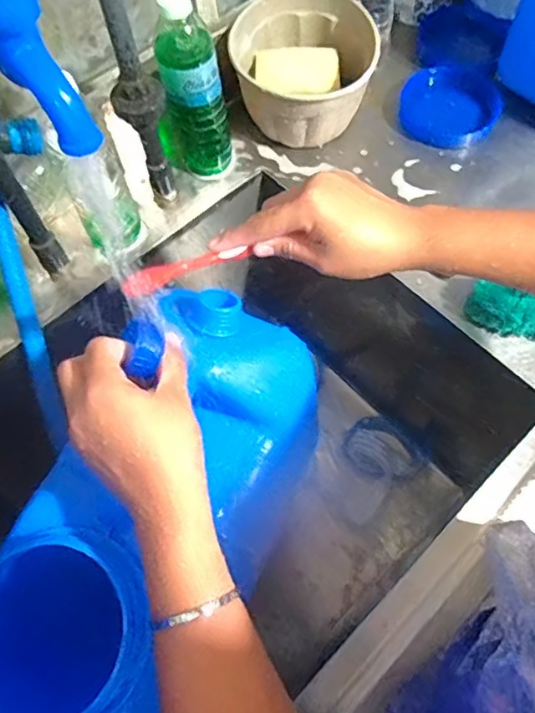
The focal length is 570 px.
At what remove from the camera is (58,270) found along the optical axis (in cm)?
60.5

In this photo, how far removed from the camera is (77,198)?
0.606 metres

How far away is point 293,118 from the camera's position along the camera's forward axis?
63.6 centimetres

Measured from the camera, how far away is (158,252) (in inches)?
26.55

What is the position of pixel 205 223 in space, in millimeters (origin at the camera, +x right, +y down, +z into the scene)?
(-74, -159, 680)

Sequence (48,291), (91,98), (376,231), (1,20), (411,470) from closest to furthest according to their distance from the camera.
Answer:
(1,20) → (376,231) → (48,291) → (91,98) → (411,470)

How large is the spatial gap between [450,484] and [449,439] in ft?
0.242

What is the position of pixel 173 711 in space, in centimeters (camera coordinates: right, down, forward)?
(-4.8, 18.2, 30.2)

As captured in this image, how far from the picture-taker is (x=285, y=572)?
831 mm

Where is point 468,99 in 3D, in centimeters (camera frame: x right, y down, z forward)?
(25.5, -32.6, 70.2)

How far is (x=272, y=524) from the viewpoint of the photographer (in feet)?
2.788

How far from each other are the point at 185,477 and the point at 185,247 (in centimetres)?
39.8

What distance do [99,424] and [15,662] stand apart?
0.596 feet

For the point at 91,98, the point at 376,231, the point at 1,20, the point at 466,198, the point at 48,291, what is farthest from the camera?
the point at 91,98

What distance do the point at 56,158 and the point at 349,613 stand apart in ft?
2.233

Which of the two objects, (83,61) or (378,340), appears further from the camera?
(378,340)

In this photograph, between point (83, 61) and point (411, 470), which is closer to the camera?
point (83, 61)

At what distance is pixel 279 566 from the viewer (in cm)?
83.4

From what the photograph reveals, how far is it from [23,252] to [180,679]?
1.423ft

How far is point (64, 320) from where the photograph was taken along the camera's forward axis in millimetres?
608

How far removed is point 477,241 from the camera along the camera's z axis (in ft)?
1.235

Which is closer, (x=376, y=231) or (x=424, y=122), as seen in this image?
(x=376, y=231)

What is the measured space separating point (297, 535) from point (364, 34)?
669 mm
